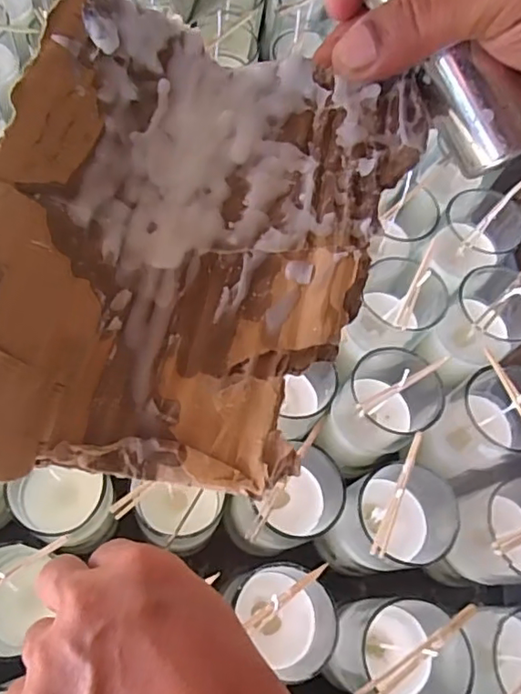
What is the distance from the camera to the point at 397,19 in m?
0.202

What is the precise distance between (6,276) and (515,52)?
0.181m

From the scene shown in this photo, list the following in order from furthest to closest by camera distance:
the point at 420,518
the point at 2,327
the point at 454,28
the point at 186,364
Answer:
the point at 420,518, the point at 454,28, the point at 186,364, the point at 2,327

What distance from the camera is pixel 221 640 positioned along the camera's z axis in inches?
7.16

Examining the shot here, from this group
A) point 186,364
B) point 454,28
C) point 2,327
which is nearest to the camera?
point 2,327

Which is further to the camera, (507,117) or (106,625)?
(507,117)

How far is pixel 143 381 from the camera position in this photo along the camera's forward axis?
0.527 ft

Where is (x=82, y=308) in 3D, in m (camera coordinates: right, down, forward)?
(-0.052, -0.011, 0.158)

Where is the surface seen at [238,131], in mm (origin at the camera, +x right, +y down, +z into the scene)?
(-9, -77, 205)

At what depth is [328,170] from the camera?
208mm

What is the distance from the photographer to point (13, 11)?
1.952 feet

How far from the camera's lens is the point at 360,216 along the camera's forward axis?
20.3 cm

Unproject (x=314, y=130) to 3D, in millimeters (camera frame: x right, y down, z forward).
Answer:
(18, -80, 215)

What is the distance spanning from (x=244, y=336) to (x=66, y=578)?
0.119 metres

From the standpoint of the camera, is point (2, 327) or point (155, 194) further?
point (155, 194)

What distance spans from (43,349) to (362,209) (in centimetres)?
12.1

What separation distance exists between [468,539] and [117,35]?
412 millimetres

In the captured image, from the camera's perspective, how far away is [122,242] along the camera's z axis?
0.566 ft

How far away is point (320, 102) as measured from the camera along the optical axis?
219mm

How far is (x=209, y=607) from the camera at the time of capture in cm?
19.1

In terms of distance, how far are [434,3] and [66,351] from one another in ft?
0.541

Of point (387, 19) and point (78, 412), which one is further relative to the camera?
point (387, 19)

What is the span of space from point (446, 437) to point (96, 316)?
0.377 m
